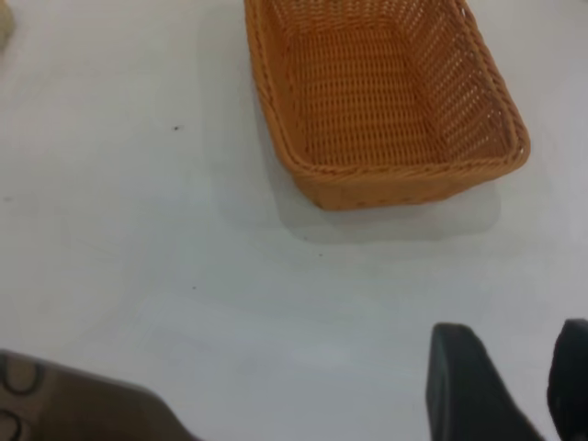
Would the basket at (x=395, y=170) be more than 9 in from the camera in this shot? Yes.
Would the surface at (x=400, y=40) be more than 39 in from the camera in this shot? No.
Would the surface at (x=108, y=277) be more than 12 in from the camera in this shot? Yes.
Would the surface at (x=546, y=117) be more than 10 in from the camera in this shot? Yes.
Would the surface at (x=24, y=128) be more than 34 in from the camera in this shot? No.
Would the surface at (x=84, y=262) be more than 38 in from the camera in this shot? No.
